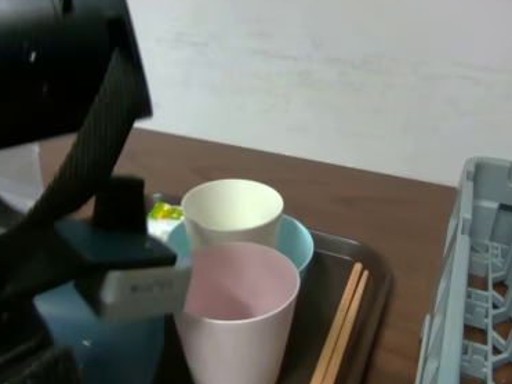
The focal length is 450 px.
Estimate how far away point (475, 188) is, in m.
0.424
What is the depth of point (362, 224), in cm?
49.6
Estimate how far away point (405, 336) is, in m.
0.350
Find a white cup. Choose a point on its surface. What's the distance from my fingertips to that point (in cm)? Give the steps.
Where the fingertips would meet: at (291, 380), depth ≈ 9.5 cm
White cup: at (233, 206), depth ≈ 35.7 cm
Ahead = object depth − fingertip depth = 35.7 − 9.5 = 26.2 cm
Right of the fingertips ≈ -4.6 cm
Down from the fingertips ≈ -4.3 cm
Total distance = √(ahead² + right² + down²) = √(26.2² + (-4.6)² + (-4.3)²) = 26.9 cm
